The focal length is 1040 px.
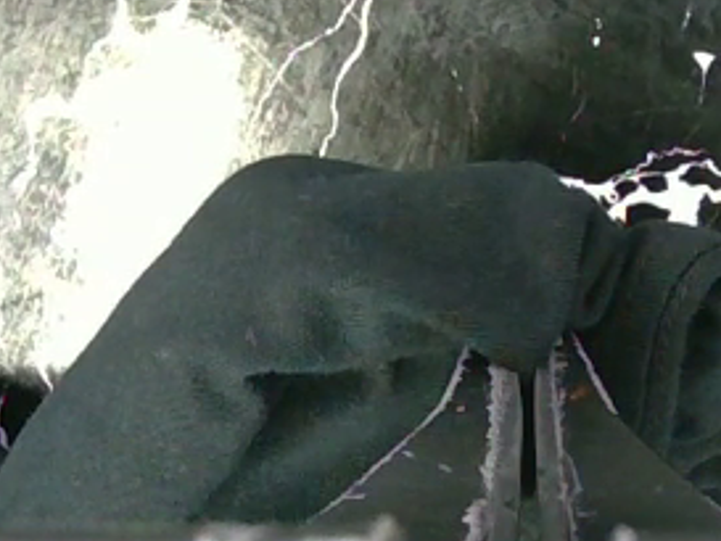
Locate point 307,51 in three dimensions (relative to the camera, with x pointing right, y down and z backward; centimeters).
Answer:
(-1.1, -4.7, -22.5)

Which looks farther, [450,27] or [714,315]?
[450,27]

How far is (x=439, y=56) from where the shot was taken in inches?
8.53

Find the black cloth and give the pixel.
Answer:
(349,315)

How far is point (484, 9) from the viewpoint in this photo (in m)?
0.211

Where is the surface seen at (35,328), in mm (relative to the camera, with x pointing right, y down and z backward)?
(-75, 13, -260)

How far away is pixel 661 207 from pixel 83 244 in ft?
0.432

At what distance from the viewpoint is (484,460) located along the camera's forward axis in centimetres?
9.6

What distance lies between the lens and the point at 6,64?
246 mm

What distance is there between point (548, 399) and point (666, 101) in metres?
0.113

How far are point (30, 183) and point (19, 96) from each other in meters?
0.020

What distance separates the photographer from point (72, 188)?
248 mm

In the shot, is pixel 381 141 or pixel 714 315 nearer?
pixel 714 315

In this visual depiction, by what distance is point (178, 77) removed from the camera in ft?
0.770

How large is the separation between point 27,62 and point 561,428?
181mm

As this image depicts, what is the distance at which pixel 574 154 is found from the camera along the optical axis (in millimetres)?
213

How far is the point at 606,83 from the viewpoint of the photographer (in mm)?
207
